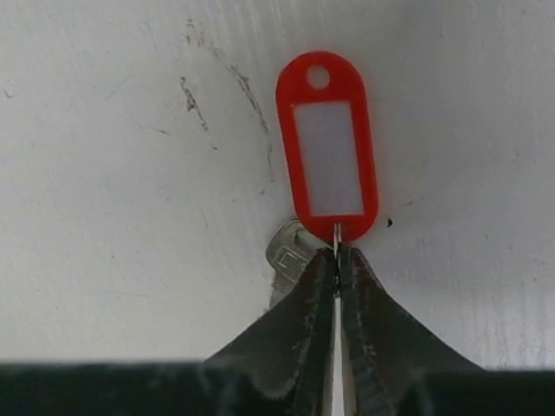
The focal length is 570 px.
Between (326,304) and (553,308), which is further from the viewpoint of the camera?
(553,308)

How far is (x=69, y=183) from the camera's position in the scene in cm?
17.9

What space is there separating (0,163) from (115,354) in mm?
74

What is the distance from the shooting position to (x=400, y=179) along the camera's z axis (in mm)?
139

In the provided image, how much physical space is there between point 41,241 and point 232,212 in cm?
7.2

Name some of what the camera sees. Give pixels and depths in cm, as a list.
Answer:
- red key [327, 143]: 14.1 cm

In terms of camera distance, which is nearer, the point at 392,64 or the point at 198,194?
the point at 392,64

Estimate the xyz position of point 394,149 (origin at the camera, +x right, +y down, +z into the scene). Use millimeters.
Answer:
(28, -14, 136)

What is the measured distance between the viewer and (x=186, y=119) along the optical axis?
15.4cm

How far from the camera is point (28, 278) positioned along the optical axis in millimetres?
205

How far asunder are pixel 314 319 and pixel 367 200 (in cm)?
5.3

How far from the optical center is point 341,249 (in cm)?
14.4

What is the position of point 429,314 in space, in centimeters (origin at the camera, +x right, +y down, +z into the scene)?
(4.2, 2.9, 15.3)

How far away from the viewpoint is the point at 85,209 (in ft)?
0.60

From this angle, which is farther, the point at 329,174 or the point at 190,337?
the point at 190,337

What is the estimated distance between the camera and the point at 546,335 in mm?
142

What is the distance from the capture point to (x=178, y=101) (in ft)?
0.50

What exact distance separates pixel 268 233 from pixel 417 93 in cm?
5.8
